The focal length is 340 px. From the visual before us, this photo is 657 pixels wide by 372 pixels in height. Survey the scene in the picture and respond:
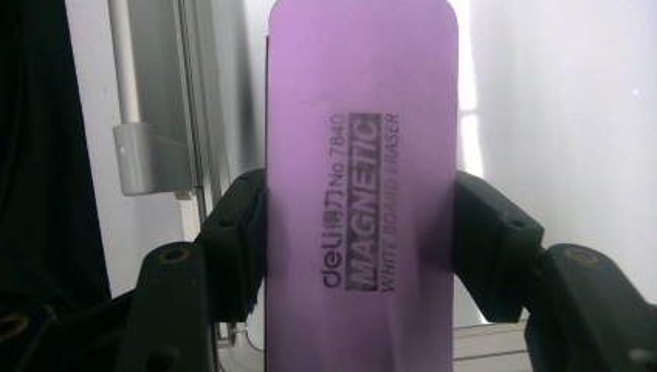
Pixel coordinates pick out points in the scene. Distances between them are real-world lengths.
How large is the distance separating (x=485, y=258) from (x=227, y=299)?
0.190ft

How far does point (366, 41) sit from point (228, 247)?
0.058 metres

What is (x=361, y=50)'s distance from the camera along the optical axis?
0.271 ft

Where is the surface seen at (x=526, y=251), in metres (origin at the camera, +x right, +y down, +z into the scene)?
(0.041, 0.014, 0.069)

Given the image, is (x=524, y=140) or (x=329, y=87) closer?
(x=329, y=87)

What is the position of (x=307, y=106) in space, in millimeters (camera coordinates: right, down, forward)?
(-5, -20, 83)

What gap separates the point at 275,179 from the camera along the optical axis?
0.275ft

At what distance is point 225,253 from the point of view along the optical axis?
7.0 centimetres

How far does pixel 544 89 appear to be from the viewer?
0.456ft

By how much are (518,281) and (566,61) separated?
4.50 inches

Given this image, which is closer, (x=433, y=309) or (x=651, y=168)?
(x=433, y=309)

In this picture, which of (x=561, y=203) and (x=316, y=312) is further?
(x=561, y=203)

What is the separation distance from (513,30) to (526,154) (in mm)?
51

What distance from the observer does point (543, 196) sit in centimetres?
14.2

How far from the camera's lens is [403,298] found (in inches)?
3.28

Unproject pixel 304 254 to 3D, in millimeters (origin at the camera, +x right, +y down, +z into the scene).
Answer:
(-6, 17, 83)

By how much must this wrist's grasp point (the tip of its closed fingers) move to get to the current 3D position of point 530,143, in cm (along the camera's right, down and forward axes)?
(7.6, -2.4, 2.8)

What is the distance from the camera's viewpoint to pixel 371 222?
0.083 m

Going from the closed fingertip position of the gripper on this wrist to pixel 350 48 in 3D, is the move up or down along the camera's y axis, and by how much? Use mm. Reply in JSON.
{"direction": "up", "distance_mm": 40}

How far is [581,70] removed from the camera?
0.139 m

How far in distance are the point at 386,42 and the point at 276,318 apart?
7.3cm

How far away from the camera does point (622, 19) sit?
13.7 centimetres

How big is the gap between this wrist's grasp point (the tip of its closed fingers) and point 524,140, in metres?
0.082

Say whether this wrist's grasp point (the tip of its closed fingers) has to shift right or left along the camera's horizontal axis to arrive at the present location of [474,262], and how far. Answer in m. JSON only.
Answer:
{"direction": "right", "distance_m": 0.025}
